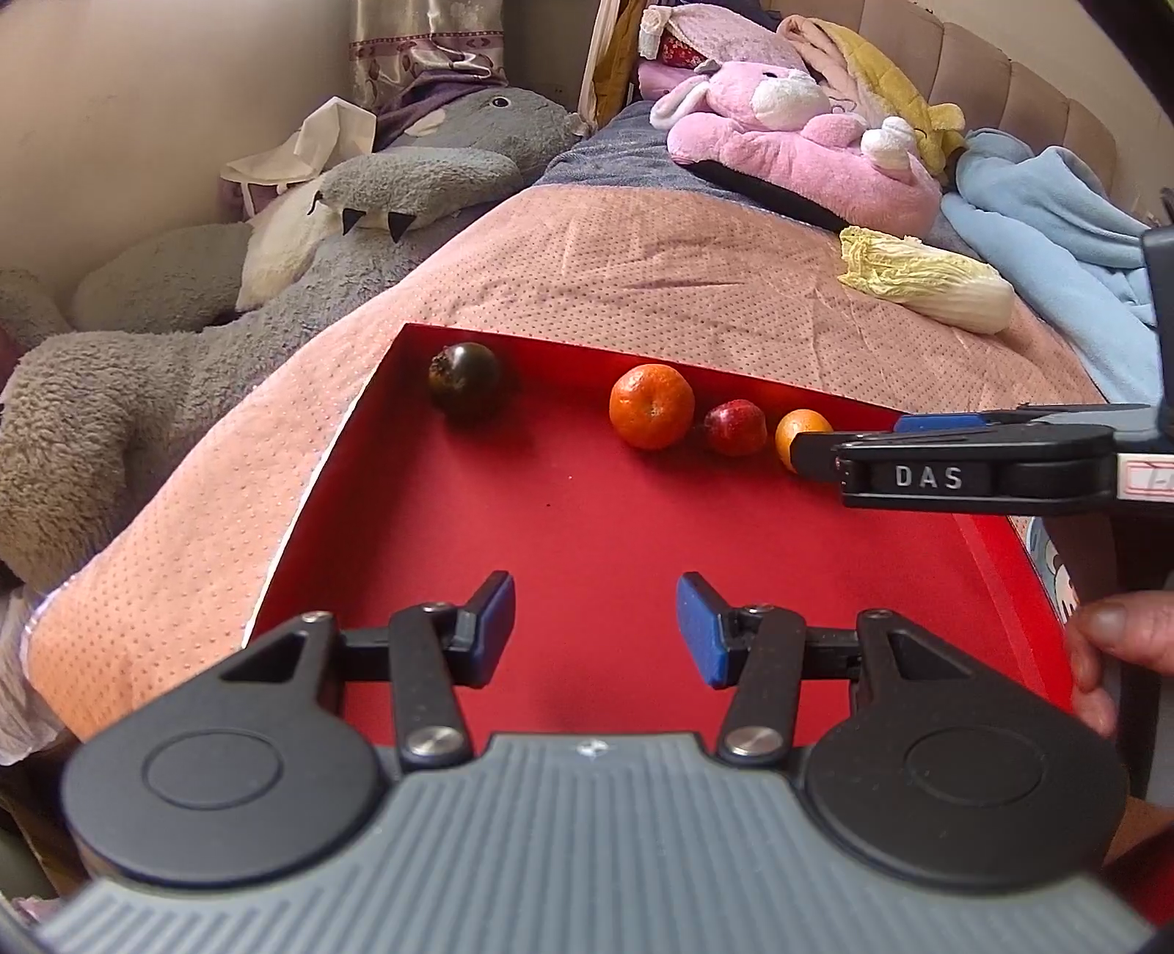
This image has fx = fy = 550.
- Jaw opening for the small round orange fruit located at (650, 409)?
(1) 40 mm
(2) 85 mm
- 1
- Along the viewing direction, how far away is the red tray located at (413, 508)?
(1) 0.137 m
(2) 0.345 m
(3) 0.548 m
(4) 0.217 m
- 4
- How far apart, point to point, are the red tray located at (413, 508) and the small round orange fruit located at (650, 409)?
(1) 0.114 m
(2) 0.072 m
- 1
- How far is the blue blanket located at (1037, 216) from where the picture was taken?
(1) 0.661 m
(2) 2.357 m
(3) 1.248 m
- 1
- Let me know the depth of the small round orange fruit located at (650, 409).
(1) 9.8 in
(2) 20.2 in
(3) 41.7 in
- 1
